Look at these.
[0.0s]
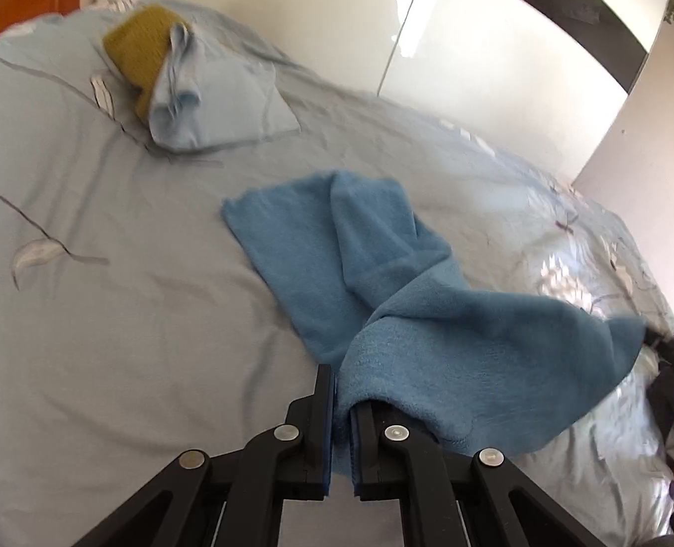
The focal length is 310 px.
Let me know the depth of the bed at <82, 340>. 18.6 cm.
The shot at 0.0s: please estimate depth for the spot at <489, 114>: 94.0 cm.
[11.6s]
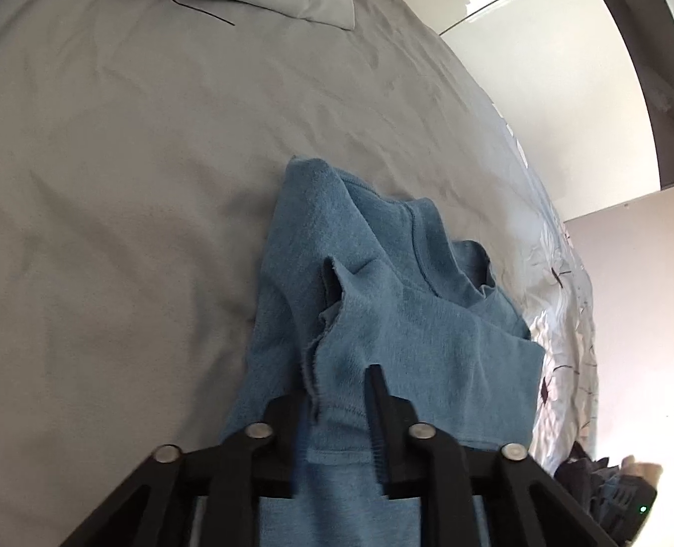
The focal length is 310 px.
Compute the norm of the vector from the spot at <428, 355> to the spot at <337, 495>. 9.8 cm.
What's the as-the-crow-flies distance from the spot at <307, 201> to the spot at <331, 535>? 16.1 cm.
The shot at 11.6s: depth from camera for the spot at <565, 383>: 47.3 cm.
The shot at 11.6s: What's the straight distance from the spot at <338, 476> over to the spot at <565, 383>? 60.0 cm.
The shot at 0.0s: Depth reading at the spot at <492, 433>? 13.0 cm.
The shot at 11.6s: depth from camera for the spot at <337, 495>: 12.0 cm.
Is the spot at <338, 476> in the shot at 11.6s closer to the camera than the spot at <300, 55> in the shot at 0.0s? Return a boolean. True
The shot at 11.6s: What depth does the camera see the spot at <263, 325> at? 13.2 cm.
